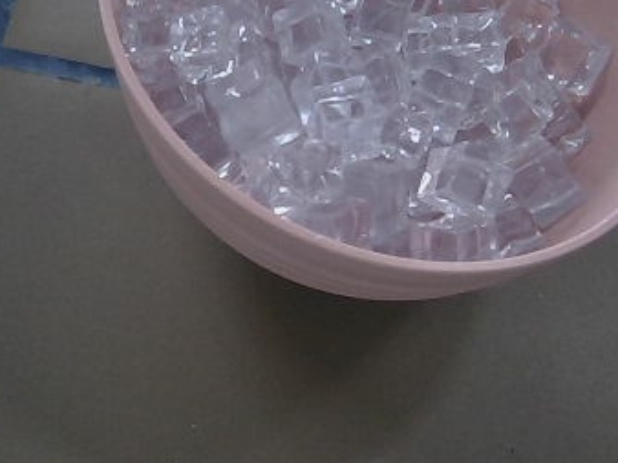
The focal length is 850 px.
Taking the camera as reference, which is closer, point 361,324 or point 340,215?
point 340,215

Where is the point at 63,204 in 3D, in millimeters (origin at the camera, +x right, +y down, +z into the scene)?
(-94, -11, 325)

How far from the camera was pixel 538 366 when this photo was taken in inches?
13.40

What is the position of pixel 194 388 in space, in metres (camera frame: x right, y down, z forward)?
(-0.041, 0.056, 0.305)

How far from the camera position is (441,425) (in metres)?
0.320

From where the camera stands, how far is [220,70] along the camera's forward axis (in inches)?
11.14

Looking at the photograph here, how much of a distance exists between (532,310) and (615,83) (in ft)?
0.316

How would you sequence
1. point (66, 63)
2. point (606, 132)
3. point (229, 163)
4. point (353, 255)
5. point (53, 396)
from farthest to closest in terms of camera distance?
point (66, 63) > point (606, 132) > point (53, 396) > point (229, 163) > point (353, 255)

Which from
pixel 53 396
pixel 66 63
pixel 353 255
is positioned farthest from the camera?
pixel 66 63

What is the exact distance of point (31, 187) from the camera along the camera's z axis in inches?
12.81

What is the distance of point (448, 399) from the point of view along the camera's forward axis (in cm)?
32.5

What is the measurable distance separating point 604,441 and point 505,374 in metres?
0.045

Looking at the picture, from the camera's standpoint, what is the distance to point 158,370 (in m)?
0.305

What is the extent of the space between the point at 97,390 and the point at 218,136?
99 millimetres

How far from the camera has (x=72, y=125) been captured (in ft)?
1.119

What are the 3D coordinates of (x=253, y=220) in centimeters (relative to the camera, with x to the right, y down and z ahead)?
(-1.6, -0.3, 24.1)

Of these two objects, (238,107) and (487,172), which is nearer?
(238,107)

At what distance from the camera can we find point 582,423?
33.4cm

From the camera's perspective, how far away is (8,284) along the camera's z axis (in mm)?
307

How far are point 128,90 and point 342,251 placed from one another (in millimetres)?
79

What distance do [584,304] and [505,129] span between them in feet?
0.297

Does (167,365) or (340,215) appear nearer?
(340,215)

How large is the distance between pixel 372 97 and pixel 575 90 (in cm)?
8.2
